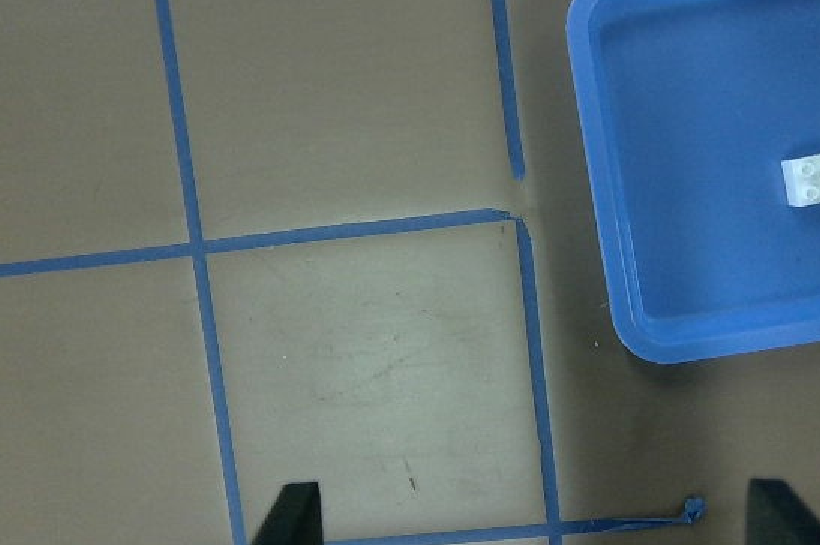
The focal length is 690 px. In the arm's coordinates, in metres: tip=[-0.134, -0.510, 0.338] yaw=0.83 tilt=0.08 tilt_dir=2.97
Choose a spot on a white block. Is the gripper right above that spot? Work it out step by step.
White block: at (811, 177)
Going straight down, the gripper lands at: (526, 296)
Gap right in the picture ~ 0.193 m
Gap up in the picture ~ 0.081 m
Picture right, in the arm's axes = (cos(yaw), sin(yaw)) = (cos(0.83), sin(0.83)) = (0.675, 0.738)
Picture up, in the arm's axes = (-sin(yaw), cos(yaw)) = (-0.738, 0.675)
Move = gap right * picture right + gap up * picture up = 0.193 * (0.675, 0.738) + 0.081 * (-0.738, 0.675) = (0.070, 0.197) m
Goal = tip + move = (-0.134, -0.510) + (0.070, 0.197) = (-0.064, -0.313) m
Length of the move = sqrt(0.070**2 + 0.197**2) = 0.209 m
Lined up (within 0.02 m)? 0.209 >= 0.02, so no
